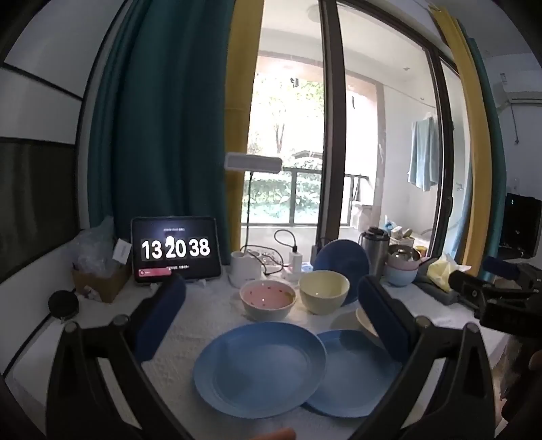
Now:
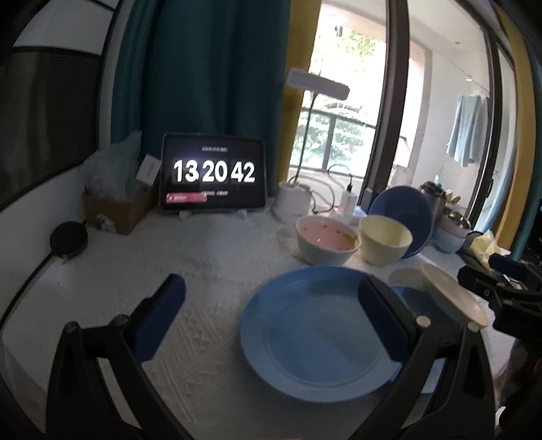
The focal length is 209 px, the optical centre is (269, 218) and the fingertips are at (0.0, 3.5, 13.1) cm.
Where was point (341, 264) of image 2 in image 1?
[281, 319]
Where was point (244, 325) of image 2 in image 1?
[196, 368]
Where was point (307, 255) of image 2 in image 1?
[251, 315]
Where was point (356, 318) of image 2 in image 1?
[291, 358]
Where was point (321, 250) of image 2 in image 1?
[260, 310]
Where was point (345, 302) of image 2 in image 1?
[280, 349]
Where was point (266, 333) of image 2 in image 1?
[214, 374]
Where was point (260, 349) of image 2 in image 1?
[208, 385]
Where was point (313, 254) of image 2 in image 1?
[255, 313]
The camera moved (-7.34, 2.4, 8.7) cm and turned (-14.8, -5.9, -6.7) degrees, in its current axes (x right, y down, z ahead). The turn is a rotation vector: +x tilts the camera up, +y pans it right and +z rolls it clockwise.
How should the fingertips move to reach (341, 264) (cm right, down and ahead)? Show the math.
Match in image 1: (281, 319)
Lens distortion: too large to triangulate
Depth by eye: about 33.5 cm
Right of the camera: about 12.3 cm
Down from the camera: about 7.9 cm
From the fingertips = (right, down, depth) - fingertips = (12.3, 7.9, 33.5) - (0.0, 3.5, 13.1) = (12.3, 4.4, 20.4) cm
Would the fingertips close on that exact spot? no
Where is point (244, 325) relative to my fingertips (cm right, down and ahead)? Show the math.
Match in image 1: (196, 368)
Lens distortion: too large to triangulate
Depth by eye: about 20.4 cm
Right of the camera: about -2.8 cm
Down from the camera: about 11.7 cm
From the fingertips = (right, down, depth) - fingertips = (-2.8, 11.7, 20.4) - (0.0, 3.5, 13.1) = (-2.8, 8.2, 7.3) cm
Would the fingertips close on that exact spot? no
